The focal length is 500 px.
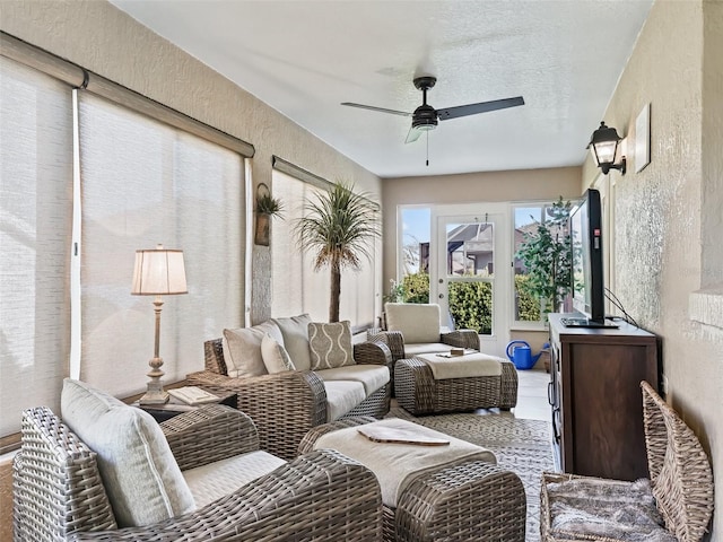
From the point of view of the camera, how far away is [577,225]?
310cm

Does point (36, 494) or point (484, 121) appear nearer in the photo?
point (36, 494)

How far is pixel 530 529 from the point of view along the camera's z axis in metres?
2.36

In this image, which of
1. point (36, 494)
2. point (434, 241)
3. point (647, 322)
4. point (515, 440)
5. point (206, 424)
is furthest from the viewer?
point (434, 241)

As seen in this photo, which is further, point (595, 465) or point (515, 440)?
point (515, 440)

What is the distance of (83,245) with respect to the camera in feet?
7.79

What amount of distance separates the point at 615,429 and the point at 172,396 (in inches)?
83.7

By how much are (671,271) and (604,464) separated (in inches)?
35.2

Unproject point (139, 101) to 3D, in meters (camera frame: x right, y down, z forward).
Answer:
(-1.17, -0.90, 2.66)

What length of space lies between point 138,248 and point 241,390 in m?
0.98

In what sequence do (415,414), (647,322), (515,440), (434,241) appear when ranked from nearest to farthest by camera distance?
1. (647,322)
2. (515,440)
3. (415,414)
4. (434,241)

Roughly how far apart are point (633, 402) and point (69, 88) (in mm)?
2910

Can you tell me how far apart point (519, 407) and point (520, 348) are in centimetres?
188

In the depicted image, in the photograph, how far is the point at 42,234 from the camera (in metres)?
2.18

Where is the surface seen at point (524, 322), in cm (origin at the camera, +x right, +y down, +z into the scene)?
(215, 68, 664)

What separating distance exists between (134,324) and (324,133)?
283 cm

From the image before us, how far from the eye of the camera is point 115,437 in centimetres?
120

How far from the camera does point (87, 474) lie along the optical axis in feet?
3.75

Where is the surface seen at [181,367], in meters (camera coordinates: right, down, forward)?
(-1.11, 0.59, 3.10)

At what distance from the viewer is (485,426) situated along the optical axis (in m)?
3.96

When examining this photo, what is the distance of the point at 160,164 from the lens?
2926mm

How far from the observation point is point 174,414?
2.33 m

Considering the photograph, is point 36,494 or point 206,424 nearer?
point 36,494
